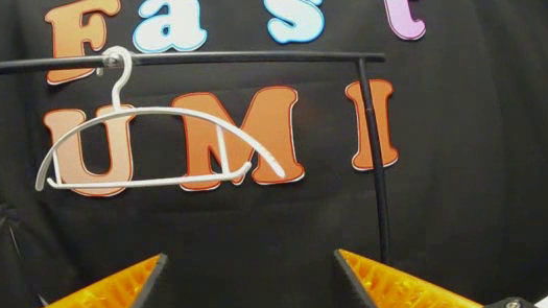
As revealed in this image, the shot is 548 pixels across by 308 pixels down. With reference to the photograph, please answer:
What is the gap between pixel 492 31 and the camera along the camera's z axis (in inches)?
42.89

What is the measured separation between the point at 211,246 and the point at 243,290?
7.88 inches

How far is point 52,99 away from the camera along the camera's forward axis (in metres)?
0.93

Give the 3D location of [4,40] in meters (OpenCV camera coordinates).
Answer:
(-0.978, -0.432, 0.849)

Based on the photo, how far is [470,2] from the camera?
110.6 centimetres

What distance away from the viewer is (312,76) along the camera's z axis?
1.03 meters

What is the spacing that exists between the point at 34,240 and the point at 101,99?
0.60m

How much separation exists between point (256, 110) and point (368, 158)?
0.40m

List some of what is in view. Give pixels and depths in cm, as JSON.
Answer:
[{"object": "rail", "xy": [204, 56], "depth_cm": 45.9}]

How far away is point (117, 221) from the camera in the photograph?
3.101 ft

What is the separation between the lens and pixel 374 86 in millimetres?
1037

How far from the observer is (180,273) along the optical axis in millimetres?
966

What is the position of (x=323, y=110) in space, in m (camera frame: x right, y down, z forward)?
(0.156, -0.153, 1.032)

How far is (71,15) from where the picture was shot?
0.91 m

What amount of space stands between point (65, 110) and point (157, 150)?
356 millimetres
